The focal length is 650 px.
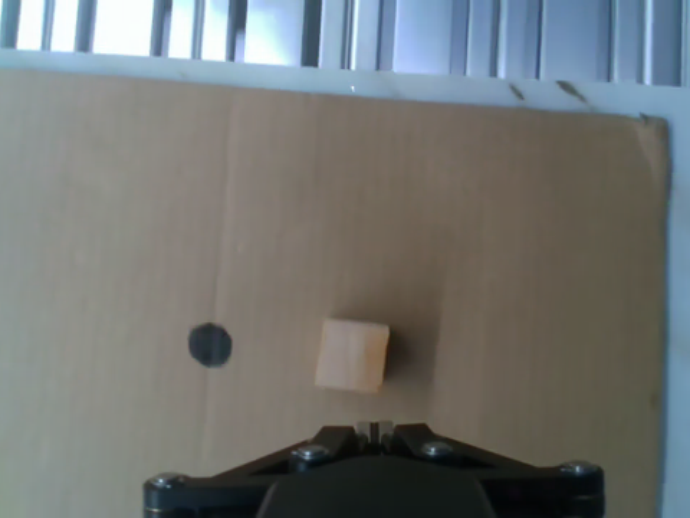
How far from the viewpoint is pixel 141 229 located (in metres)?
0.32

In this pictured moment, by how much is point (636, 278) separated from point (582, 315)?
0.03 m

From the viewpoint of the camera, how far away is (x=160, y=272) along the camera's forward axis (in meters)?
0.32

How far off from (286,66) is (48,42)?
4.72 inches

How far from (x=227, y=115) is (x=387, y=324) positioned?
0.426 ft

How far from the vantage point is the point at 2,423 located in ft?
1.04

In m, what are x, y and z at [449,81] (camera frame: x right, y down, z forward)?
(0.054, -0.092, 0.333)

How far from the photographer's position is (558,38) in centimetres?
33.4

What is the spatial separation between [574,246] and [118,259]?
0.731 feet

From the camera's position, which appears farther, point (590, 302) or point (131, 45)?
point (131, 45)

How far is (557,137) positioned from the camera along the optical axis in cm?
32.3

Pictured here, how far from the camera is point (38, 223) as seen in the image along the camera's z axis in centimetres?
32.3

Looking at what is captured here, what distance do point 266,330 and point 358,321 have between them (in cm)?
4.5

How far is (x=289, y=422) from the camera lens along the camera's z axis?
1.027 ft

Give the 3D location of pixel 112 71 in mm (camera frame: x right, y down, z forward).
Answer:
(-117, -95, 336)

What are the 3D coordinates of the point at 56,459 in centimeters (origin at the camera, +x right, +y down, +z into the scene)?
(-13.4, 9.3, 31.4)

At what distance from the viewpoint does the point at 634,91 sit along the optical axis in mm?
330

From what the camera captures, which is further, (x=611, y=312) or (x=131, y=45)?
(x=131, y=45)

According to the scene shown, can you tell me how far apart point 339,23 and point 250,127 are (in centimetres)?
7.2

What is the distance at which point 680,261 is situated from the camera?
0.32m
